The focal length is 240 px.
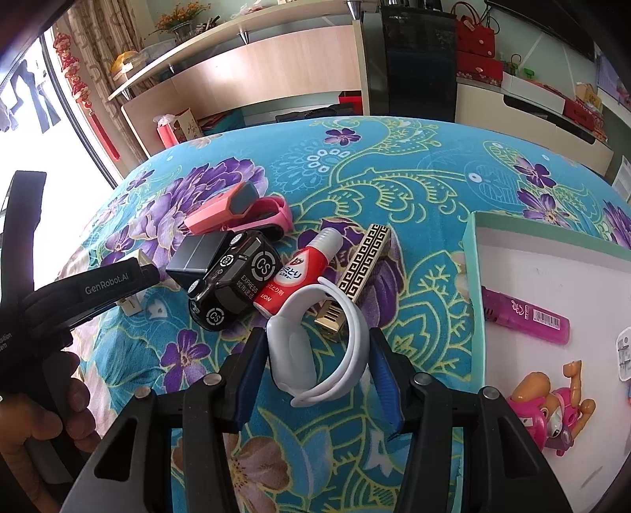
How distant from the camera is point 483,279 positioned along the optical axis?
13.3 centimetres

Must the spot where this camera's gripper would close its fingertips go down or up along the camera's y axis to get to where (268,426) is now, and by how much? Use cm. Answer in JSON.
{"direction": "down", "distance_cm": 4.9}

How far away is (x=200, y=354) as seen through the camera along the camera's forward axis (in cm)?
14.0

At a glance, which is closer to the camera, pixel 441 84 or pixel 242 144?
pixel 242 144

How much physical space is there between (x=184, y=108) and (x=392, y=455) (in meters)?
1.833

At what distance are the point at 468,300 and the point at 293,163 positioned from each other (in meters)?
0.212

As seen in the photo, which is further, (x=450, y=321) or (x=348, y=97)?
(x=348, y=97)

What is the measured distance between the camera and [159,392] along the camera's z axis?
0.126 metres

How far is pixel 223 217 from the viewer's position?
17.4 centimetres

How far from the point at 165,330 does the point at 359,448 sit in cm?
15.4

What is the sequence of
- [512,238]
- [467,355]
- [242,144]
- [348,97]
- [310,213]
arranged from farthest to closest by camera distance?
[348,97] > [242,144] > [310,213] > [512,238] > [467,355]

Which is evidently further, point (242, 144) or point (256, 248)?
point (242, 144)

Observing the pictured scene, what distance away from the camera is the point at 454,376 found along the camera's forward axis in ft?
0.357

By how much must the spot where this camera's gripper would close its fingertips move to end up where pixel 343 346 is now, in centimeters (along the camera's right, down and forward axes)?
(1.5, 0.7, 0.4)

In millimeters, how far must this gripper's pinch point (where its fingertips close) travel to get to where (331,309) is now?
18

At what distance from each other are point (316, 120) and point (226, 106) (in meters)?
1.337

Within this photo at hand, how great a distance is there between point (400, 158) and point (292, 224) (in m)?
0.135

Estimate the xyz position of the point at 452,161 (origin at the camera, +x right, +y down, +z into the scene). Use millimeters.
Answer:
(145, -115, 204)

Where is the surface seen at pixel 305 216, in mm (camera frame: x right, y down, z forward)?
(-8, -45, 196)

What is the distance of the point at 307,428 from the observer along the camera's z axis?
0.109 metres

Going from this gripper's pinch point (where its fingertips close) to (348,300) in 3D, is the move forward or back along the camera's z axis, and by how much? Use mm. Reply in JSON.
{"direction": "back", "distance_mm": 19}

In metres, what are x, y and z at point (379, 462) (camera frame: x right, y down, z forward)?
(0.033, 0.096, 0.090)

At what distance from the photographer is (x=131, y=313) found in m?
0.167

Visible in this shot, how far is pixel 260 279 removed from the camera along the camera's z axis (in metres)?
0.146

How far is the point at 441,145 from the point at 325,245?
19.8 centimetres

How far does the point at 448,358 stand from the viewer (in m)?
0.115

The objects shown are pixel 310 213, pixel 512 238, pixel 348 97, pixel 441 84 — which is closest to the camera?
pixel 512 238
